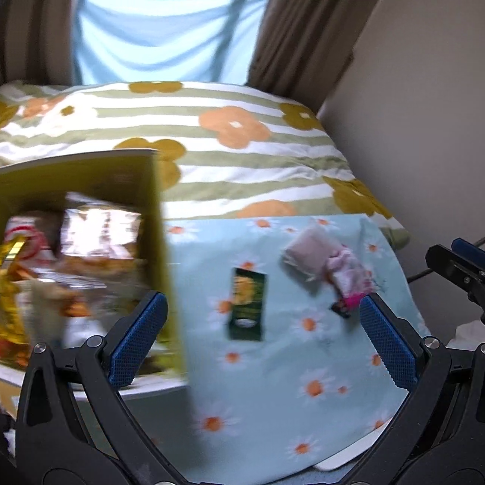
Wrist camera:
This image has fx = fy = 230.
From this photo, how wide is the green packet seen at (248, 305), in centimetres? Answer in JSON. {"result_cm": 4.6}
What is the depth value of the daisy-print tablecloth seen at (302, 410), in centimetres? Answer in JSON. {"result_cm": 23.8}
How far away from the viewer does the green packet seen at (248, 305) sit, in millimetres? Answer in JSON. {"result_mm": 309}
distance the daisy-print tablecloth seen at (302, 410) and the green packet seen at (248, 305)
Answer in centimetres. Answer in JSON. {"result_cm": 17.4}
